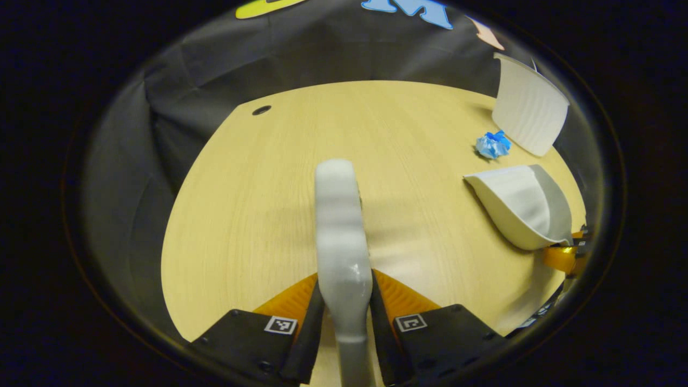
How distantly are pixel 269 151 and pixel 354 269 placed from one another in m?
0.25

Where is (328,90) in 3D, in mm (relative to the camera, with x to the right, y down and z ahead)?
(-42, -327, 403)

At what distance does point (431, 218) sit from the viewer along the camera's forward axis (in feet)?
0.56

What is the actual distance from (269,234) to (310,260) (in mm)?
60

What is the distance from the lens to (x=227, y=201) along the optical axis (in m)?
0.21

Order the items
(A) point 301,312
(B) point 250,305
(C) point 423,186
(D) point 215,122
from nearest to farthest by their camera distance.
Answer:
(A) point 301,312
(B) point 250,305
(C) point 423,186
(D) point 215,122

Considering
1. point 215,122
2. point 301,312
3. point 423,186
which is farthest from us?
point 215,122

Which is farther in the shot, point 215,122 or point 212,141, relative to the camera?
point 215,122

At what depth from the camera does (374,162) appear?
0.23 meters

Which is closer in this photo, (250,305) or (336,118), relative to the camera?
(250,305)

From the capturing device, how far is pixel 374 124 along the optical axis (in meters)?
0.28

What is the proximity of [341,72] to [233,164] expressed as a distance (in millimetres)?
460

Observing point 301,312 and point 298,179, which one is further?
point 298,179

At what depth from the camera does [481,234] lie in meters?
0.15

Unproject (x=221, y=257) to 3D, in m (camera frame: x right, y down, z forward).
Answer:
(-0.152, 0.089, 0.161)

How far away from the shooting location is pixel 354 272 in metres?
0.10

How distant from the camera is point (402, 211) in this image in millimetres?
181

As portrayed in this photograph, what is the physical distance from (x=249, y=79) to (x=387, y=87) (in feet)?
1.43

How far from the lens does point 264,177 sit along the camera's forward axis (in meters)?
0.23

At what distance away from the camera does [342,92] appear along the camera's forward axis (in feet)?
1.25

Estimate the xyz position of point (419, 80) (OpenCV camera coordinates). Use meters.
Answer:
(0.270, -0.460, 0.447)

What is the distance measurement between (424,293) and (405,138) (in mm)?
244

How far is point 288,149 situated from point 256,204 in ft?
0.37
